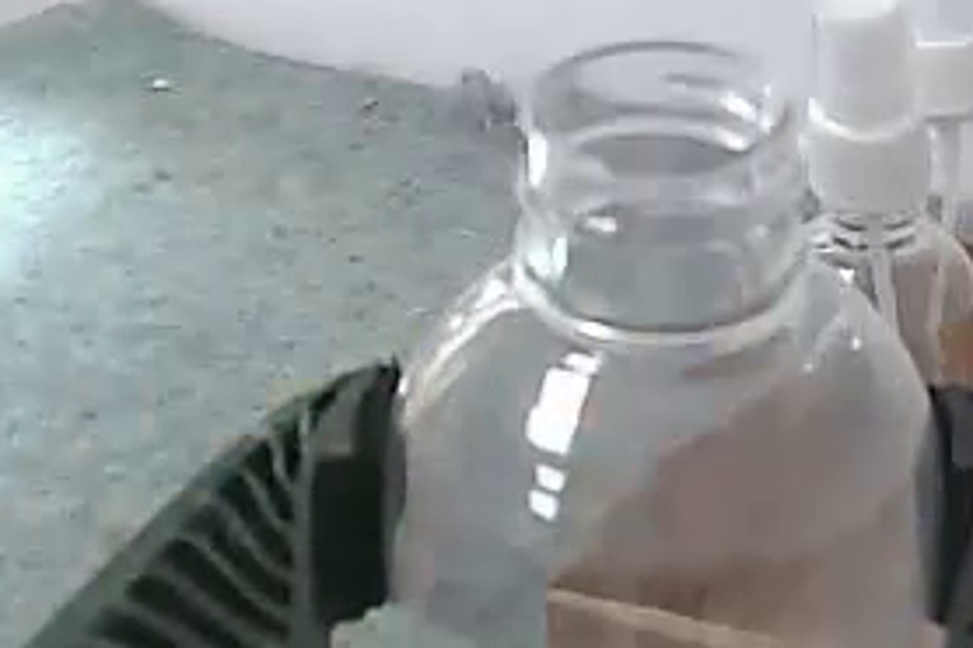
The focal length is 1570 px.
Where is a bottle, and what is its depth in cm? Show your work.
Position in the image: (663, 429)
Opposite edges: (404, 490), (915, 490)
Apparent size = 915 - 404 = 511 px
True size ≈ 3.4 cm
Depth = focal length · true size / apparent size = 1570 · 3.4 / 511 = 10.4 cm
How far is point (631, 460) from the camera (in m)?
0.098
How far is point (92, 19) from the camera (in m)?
0.750
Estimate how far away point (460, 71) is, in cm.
65.7
